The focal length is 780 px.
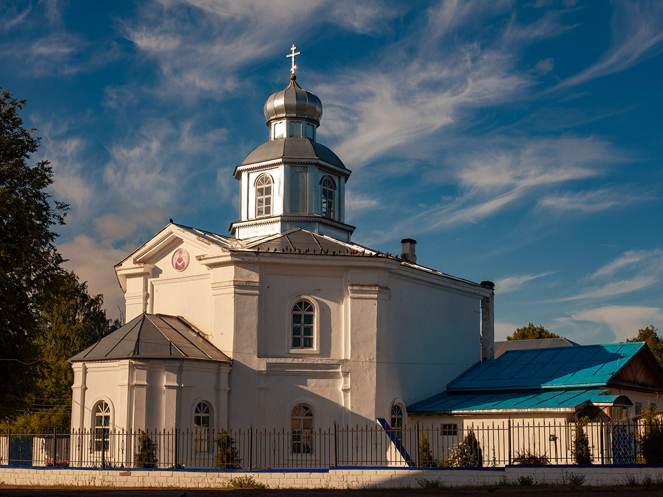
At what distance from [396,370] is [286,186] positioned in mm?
7991

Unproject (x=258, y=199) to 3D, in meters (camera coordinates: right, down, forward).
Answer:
(-2.71, -1.82, 29.11)

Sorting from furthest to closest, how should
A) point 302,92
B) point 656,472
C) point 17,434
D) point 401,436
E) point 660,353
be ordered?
1. point 660,353
2. point 302,92
3. point 401,436
4. point 17,434
5. point 656,472

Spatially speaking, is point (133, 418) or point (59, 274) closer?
point (133, 418)

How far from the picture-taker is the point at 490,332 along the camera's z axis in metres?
30.7

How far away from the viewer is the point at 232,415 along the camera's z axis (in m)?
23.0

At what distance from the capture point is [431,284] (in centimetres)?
2748

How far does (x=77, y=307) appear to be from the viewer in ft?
169

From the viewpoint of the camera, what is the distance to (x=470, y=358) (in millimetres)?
29381

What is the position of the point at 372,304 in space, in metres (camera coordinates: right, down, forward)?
(1.29, 1.75, 24.46)

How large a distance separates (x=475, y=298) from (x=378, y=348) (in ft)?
22.9

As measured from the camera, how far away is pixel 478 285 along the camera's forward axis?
29.8 metres

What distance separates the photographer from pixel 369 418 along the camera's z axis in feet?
77.8

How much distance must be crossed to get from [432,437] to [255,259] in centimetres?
814

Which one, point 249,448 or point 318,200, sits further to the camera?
point 318,200

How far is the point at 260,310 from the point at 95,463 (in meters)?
6.40

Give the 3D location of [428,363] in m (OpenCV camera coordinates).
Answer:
(3.36, 3.98, 27.00)

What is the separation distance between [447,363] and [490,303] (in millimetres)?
3924

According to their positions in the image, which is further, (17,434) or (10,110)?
(10,110)

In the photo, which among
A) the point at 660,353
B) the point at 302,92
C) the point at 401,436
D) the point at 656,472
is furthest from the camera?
the point at 660,353

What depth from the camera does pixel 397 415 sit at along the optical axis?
25.2 metres

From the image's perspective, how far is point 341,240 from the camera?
28205mm

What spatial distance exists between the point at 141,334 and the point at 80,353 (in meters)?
2.28
